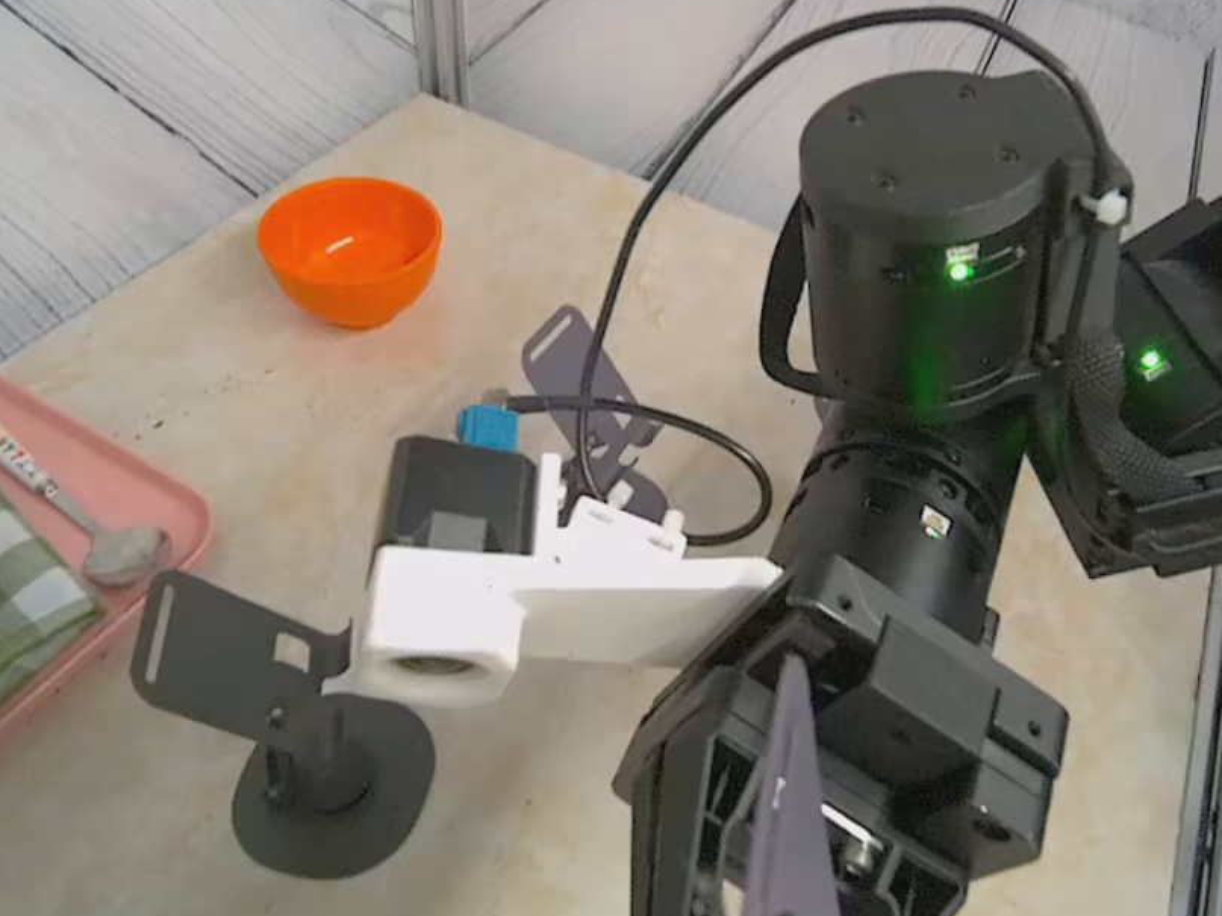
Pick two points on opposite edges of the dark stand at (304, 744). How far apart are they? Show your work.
True size: about 14.3 cm
Endpoints: (192, 576), (383, 861)
Size in the image = sqrt((383 - 192)^2 + (861 - 576)^2) = 343 px
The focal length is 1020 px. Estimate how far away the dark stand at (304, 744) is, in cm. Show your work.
Distance from the camera = focal length * true size / size in the image = 1020 * 14.3 / 343 = 42.5 cm
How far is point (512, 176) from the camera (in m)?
0.80
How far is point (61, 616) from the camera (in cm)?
47.7
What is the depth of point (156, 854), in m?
0.42
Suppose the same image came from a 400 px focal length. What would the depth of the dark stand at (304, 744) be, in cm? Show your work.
Distance from the camera = focal length * true size / size in the image = 400 * 14.3 / 343 = 16.7 cm
